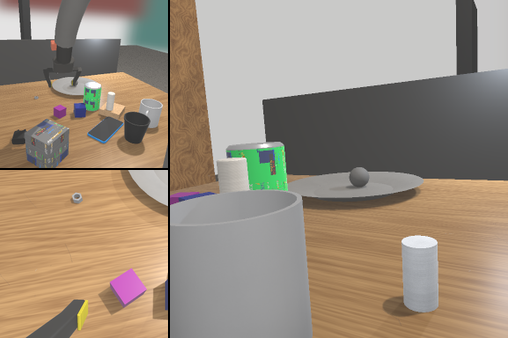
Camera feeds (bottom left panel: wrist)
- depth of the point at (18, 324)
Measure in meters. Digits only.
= 0.283
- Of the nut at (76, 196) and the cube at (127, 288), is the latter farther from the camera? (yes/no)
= No
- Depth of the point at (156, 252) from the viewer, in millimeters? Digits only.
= 292
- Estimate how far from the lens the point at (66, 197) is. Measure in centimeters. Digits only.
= 36.1
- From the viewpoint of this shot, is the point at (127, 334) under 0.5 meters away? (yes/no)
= Yes
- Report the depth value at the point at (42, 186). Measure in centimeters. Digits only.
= 37.8
